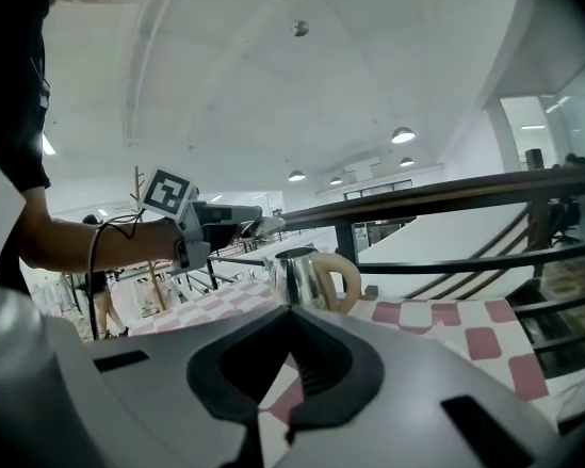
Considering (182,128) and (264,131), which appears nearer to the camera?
(182,128)

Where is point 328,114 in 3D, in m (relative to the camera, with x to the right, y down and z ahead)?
(0.883, -2.902, 3.306)

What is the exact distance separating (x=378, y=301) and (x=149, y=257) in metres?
0.52

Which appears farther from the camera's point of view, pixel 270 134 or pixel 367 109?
pixel 270 134

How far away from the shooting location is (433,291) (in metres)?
1.43

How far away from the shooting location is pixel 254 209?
28.5 cm

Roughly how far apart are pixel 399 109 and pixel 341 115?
4.747ft

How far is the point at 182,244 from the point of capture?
225 millimetres

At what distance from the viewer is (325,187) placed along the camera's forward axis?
6624 mm

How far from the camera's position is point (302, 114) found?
3.26 meters

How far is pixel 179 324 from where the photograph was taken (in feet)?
1.41

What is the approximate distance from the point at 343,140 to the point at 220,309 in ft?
17.32

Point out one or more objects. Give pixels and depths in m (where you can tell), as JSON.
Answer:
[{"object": "kettle", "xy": [294, 279], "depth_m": 0.318}, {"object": "table", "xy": [276, 401]}]

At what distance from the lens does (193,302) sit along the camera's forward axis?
58.9 cm

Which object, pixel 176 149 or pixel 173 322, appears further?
pixel 176 149

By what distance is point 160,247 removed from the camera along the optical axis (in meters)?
0.21

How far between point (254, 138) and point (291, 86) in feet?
5.66

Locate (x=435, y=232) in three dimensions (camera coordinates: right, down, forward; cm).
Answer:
(154.3, -0.2, 140.0)
